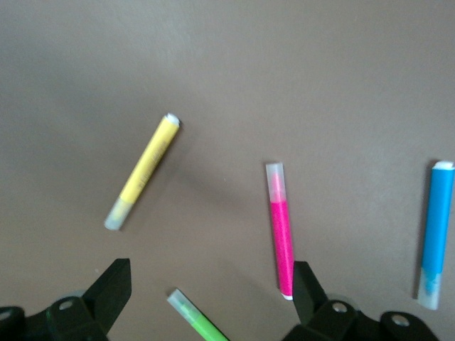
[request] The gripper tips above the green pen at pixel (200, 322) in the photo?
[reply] Yes.
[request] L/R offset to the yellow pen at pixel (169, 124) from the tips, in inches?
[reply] It's 1.8 inches left.
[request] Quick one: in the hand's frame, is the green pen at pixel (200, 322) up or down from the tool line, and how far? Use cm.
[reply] Go 10.0 centimetres down.
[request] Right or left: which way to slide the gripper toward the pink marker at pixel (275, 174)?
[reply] For the pink marker at pixel (275, 174), it's right.
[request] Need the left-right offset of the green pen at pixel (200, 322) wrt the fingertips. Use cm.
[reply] Close to 2.0 centimetres left.
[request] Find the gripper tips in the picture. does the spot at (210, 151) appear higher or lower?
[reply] The spot at (210, 151) is higher in the picture.
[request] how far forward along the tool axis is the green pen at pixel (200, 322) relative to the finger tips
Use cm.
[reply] I'd say 10.7 centimetres.
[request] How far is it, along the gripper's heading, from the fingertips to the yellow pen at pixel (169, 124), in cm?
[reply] 10.5 centimetres along the approach axis.
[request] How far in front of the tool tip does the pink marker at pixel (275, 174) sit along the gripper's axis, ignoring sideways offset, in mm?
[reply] That'd be 97 millimetres.
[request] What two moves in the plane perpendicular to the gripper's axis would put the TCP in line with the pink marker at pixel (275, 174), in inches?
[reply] It's 2.1 inches right and 2.1 inches up.
